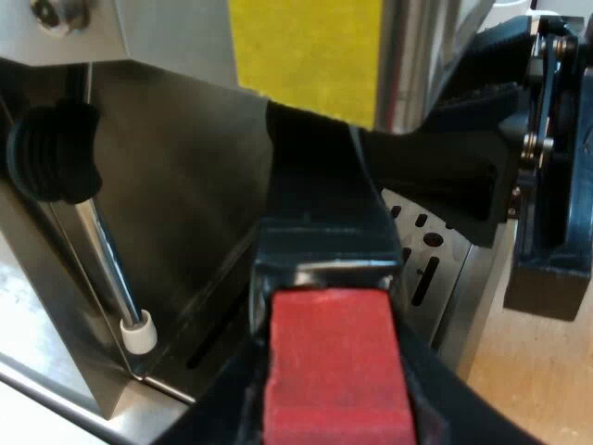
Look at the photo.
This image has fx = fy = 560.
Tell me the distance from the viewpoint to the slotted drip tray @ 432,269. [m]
0.297 m

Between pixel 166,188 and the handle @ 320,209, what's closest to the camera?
The handle @ 320,209

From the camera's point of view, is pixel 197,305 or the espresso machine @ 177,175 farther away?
Pixel 197,305

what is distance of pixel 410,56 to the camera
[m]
0.066 m

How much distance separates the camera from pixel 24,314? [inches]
8.2 in

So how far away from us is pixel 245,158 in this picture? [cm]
28.5 cm

